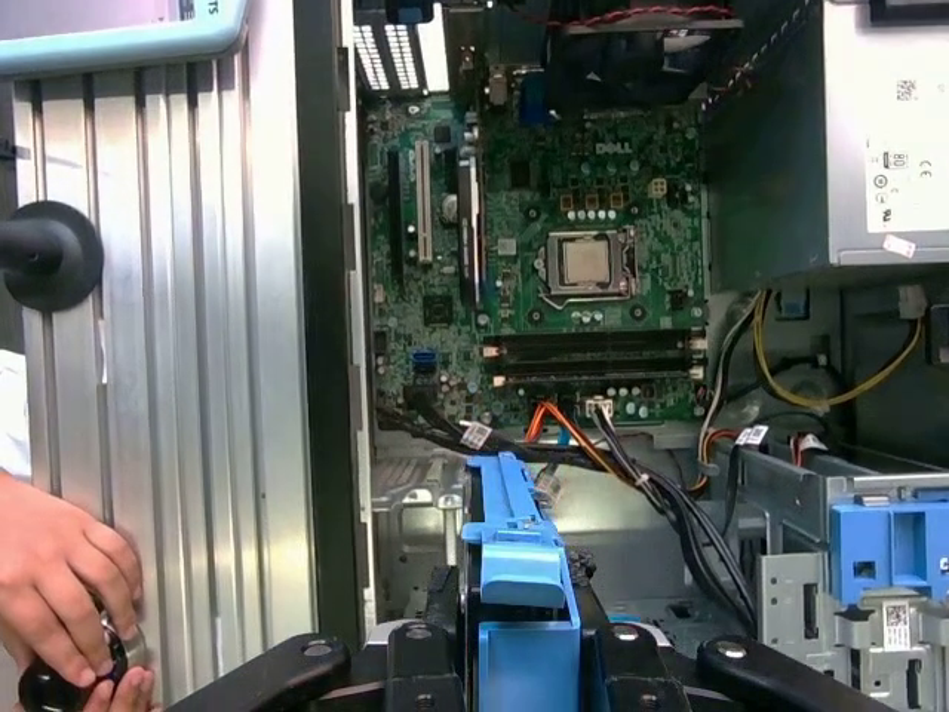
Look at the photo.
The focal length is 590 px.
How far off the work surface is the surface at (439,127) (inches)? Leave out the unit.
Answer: 0.7
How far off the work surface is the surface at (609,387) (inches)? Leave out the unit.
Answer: 0.7
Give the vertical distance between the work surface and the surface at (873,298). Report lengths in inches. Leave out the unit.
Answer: 1.5
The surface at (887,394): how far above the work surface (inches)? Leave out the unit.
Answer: 2.2
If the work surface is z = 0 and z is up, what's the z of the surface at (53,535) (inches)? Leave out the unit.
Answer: 1.1
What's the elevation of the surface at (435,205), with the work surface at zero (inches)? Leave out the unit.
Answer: 0.7
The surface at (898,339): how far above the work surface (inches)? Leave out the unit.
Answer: 2.6
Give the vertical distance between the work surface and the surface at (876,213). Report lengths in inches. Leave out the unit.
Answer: 6.1
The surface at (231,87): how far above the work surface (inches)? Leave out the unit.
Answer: 0.0
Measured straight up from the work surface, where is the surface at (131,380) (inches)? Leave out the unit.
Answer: 0.0
